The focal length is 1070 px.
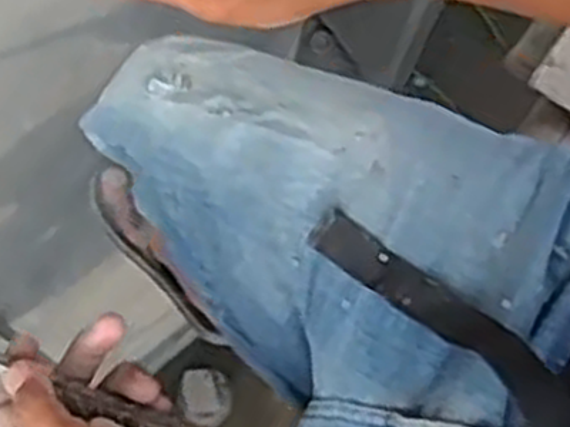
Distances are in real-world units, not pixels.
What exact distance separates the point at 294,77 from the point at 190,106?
0.223 ft

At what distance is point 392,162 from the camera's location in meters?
0.613

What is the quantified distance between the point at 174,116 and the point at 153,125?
2.8 centimetres

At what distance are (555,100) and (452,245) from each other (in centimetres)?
20.4

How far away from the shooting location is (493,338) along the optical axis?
1.714 feet

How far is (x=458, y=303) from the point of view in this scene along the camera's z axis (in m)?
0.561

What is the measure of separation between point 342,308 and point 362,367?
0.115 ft

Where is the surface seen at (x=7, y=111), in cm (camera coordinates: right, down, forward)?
(-23.6, -8.7, 90.5)

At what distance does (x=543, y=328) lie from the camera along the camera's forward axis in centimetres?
55.6

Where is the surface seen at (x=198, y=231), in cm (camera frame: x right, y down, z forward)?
(-5.5, 1.0, 68.5)

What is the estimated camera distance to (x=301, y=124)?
638 millimetres

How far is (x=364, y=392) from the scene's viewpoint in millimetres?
564

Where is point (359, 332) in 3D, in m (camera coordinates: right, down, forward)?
(0.039, 0.062, 0.579)

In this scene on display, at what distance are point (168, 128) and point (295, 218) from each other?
117mm

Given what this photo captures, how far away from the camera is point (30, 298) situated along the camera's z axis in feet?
4.839

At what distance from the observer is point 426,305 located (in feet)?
1.860

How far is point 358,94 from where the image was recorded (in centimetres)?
65.1
